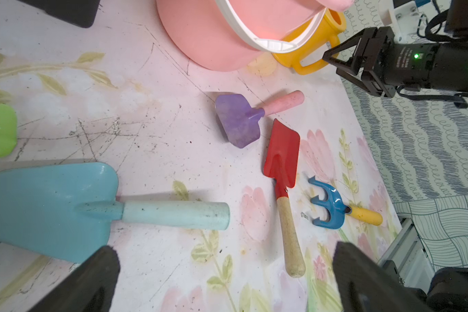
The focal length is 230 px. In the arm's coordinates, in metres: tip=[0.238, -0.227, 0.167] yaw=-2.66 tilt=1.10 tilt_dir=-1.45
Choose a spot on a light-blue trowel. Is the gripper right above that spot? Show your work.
Light-blue trowel: at (44, 208)
Where the gripper would land: (129, 262)
Error right in the image ≈ -0.072 m
Error up in the image ≈ 0.033 m
Image right, in the arm's axes = (cos(yaw), sin(yaw)) = (cos(-2.66), sin(-2.66)) = (-0.886, -0.463)
Image up, in the arm's axes = (-sin(yaw), cos(yaw)) = (0.463, -0.886)
Move = error right * image right + error up * image up = -0.072 * (-0.886, -0.463) + 0.033 * (0.463, -0.886) = (0.079, 0.004) m
Target = tip + move = (0.238, -0.227) + (0.079, 0.004) = (0.317, -0.223) m
Distance to move = sqrt(0.079^2 + 0.004^2) = 0.079 m
Lined up (within 0.02 m)? 0.079 >= 0.02, so no
